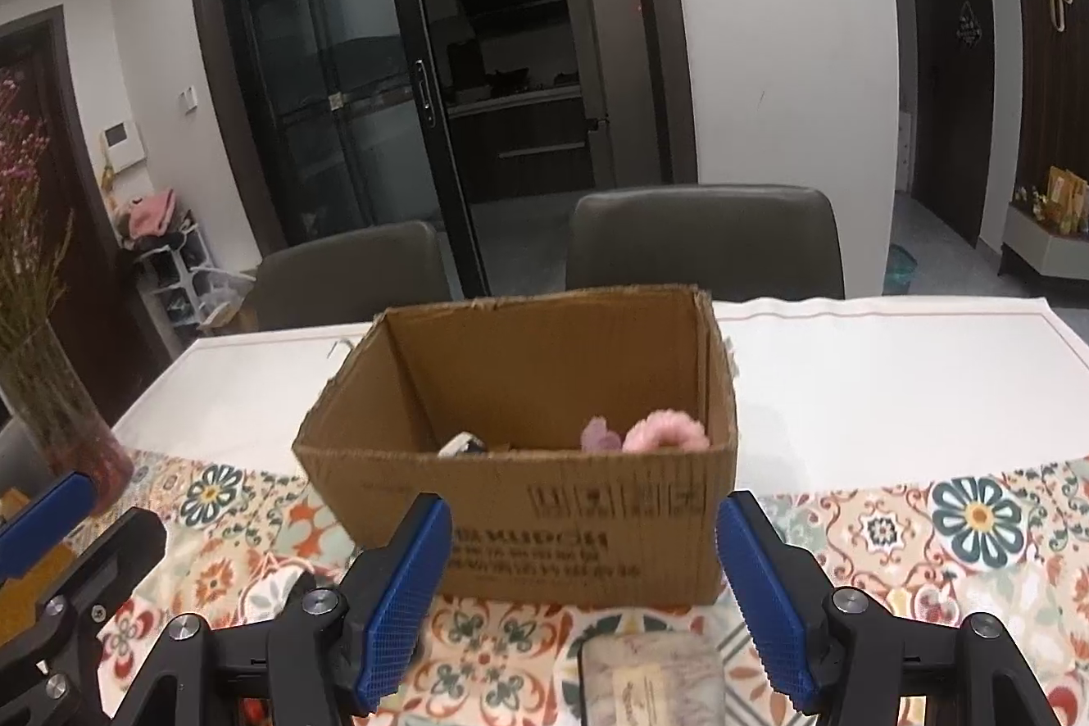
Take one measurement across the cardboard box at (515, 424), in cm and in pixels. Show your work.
Actual span ≈ 20.4 cm
Edge pixels: (515, 297), (515, 602)
Span in pixels = 602 − 297 = 305 px
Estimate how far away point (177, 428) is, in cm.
54.5
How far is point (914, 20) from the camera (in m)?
2.222
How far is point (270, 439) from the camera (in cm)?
49.8
